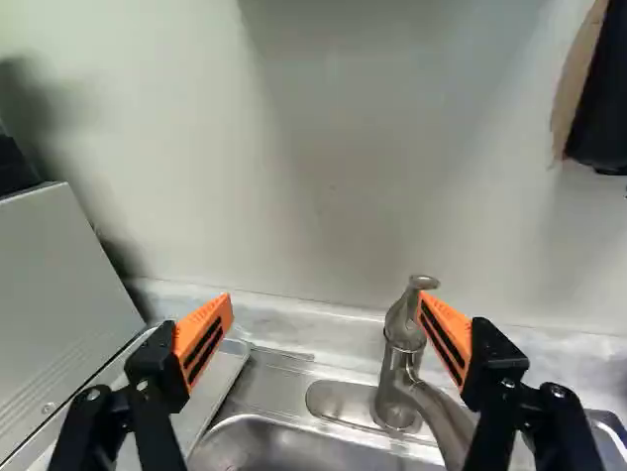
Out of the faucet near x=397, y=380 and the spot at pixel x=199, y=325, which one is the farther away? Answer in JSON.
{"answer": "faucet near x=397, y=380"}
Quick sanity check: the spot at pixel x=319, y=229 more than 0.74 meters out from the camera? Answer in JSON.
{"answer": false}
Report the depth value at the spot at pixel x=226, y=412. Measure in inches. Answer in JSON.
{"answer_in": 14.0}
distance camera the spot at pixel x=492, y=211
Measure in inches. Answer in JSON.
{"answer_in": 11.1}
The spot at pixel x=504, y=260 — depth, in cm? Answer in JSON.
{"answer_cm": 30.3}
